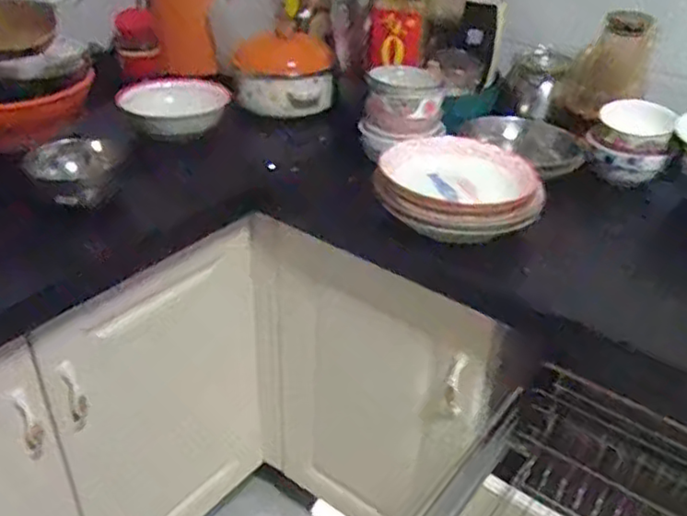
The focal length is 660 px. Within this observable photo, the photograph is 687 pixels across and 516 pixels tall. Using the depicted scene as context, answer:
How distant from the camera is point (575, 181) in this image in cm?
97.4

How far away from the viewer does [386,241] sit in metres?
1.110

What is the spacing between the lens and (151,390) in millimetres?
1012

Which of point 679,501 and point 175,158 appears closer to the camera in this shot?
point 679,501

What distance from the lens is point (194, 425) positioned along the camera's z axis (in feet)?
3.701

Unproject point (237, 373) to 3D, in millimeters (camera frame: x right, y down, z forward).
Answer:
(-186, 202, 1150)

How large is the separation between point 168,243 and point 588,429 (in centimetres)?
68.2

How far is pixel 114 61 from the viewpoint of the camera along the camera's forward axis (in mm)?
1172

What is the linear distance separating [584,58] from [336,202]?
0.460 meters

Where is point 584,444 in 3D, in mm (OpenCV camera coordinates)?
(317, 245, 867)

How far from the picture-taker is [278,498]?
1.392 m

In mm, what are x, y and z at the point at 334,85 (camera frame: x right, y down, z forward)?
(-15, -299, 1139)

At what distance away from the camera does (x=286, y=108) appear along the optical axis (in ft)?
3.702

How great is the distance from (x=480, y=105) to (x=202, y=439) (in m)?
0.739

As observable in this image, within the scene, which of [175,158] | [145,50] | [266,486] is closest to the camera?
[175,158]

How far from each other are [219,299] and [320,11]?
0.563 meters

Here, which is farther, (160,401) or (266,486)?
(266,486)

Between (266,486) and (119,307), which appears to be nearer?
(119,307)

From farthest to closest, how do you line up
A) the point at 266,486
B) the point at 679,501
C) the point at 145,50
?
1. the point at 266,486
2. the point at 145,50
3. the point at 679,501

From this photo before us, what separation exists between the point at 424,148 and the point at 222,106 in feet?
1.292

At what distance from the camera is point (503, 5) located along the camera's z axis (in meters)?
1.009

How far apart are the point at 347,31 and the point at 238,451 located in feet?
2.543

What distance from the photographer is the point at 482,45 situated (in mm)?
1043
